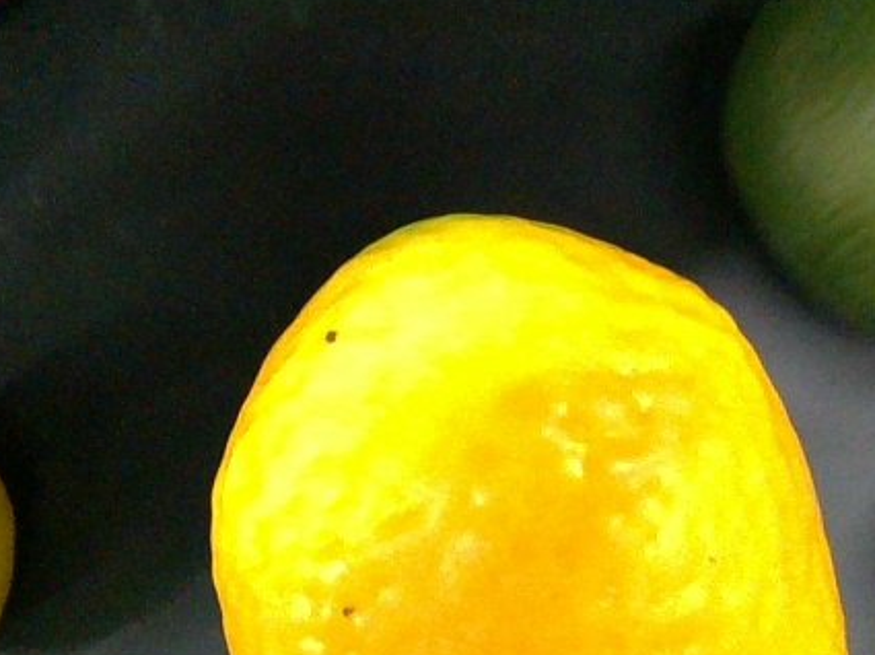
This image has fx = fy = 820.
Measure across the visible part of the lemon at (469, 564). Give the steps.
Physical size: about 5.3 cm
Edge pixels: (213, 564), (832, 564)
Size in pixels = 832 - 213 = 619 px
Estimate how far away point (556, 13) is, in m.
0.211
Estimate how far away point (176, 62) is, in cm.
23.1
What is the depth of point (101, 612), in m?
0.225
